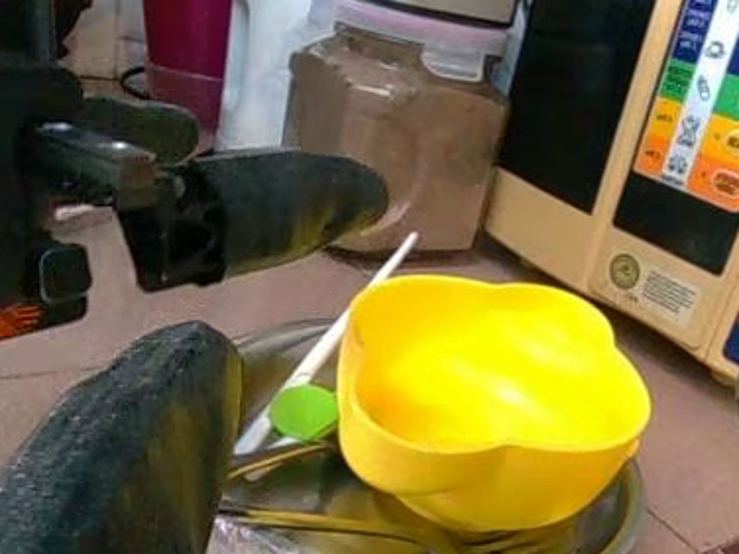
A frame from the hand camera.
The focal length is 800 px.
Pixel column 213, row 201 is at a depth of 18.6 centimeters.
The real-world distance between the fork at pixel column 405, row 533 and the shallow metal dish at pixel column 598, row 545 is approximately 6.1 centimeters.
In this photo, of pixel column 195, row 346 and the shallow metal dish at pixel column 598, row 545, the one closer to the camera is pixel column 195, row 346.
